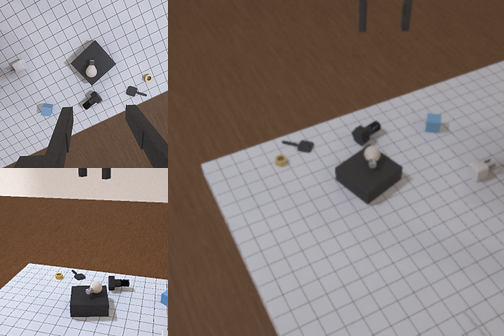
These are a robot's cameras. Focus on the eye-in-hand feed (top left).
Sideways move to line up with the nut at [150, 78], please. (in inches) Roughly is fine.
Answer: Should be 6 in to the right.
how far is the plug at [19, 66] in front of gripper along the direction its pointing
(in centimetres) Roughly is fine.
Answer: About 25 cm.
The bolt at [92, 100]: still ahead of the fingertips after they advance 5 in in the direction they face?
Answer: Yes.
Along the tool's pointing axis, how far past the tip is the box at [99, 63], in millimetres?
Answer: About 247 mm along the axis.
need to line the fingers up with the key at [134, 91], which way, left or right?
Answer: I'm going with right.
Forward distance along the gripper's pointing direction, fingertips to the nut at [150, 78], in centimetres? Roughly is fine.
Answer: 27 cm or so.
